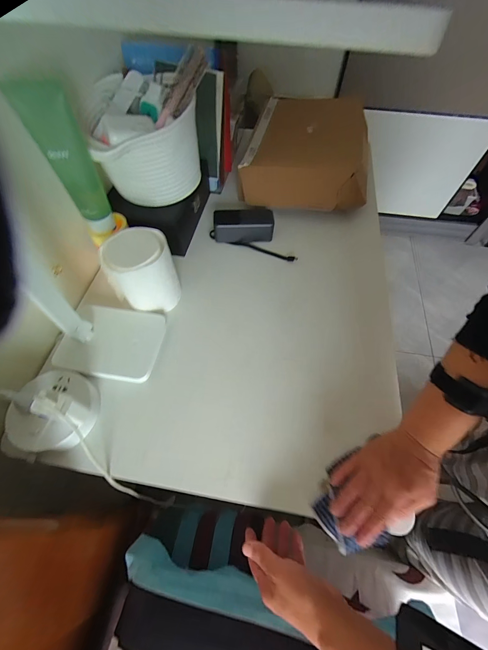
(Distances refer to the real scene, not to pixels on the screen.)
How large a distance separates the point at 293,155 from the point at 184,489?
63.9 cm

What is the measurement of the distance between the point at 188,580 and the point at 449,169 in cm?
193.3

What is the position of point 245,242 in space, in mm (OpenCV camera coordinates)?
(1, -188, 626)

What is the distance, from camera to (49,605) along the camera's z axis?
325 mm

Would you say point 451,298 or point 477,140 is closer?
point 477,140

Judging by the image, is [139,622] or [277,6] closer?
[277,6]

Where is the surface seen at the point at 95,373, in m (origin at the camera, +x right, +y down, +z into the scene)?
(-0.243, 0.079, 0.445)

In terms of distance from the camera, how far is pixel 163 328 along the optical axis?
0.481m

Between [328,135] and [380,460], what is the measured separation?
56.2 centimetres

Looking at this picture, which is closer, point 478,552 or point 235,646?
point 235,646

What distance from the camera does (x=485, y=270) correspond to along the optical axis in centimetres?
164.9

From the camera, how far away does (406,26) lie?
10.9cm

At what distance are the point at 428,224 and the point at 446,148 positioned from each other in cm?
49.8

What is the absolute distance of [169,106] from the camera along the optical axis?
466mm

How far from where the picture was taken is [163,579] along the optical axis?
1.195 ft

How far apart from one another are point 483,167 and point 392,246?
1.788 feet

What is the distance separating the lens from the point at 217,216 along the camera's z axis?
1.944 feet

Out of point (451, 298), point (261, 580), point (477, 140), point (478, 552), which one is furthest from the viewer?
point (451, 298)

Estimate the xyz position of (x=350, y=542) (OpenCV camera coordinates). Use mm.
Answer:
(134, 276, 350)

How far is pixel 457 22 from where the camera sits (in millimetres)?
801

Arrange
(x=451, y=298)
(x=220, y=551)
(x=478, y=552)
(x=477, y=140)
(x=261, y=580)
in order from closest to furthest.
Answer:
(x=261, y=580)
(x=478, y=552)
(x=220, y=551)
(x=477, y=140)
(x=451, y=298)

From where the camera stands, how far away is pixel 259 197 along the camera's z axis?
710mm

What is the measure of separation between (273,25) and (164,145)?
1.295 ft
